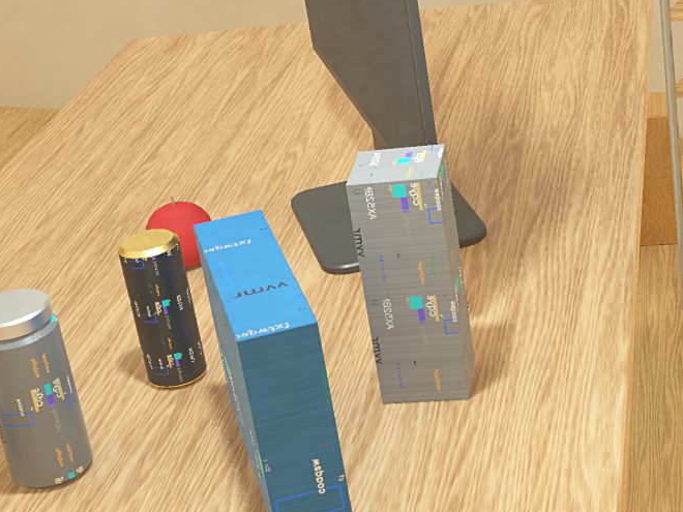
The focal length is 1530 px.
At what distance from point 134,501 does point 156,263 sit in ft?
0.689

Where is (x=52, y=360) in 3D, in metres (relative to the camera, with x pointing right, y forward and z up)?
(-0.224, 1.182, -0.081)

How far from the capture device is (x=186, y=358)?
1.327 meters

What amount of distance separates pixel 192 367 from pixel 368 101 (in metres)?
0.340

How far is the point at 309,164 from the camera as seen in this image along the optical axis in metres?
1.784

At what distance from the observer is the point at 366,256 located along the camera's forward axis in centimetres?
120.2

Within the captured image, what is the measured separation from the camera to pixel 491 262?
147.2 cm

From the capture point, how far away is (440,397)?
124.8 centimetres

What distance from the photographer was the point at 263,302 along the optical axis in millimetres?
1078

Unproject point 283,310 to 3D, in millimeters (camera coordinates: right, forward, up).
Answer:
(-40, 1062, -38)

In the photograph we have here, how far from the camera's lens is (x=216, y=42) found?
91.07 inches

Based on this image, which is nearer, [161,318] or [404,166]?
[404,166]

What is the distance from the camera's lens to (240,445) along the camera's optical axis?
123.5 cm

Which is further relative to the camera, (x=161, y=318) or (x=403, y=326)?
(x=161, y=318)

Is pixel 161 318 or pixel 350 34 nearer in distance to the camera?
pixel 161 318

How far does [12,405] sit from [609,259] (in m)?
0.576

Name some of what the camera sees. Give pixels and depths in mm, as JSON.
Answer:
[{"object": "box", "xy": [273, 368], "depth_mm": 1045}, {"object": "can", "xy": [162, 308], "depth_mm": 1302}, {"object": "monitor", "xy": [387, 99], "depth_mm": 1401}]

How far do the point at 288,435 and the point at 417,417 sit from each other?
192 millimetres
